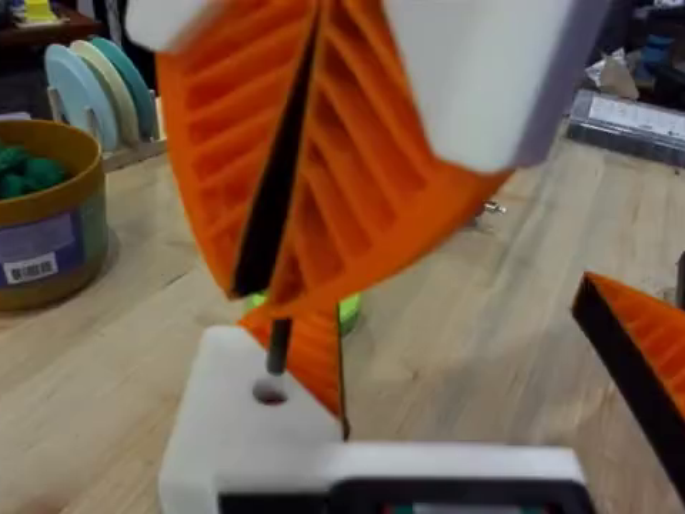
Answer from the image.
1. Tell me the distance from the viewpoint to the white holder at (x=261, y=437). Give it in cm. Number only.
9.5
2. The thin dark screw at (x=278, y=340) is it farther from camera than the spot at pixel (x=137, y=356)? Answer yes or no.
no
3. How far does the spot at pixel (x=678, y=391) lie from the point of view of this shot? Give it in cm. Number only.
12.5
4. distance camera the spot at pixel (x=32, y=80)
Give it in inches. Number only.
60.2
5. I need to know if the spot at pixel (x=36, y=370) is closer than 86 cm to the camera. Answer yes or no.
yes
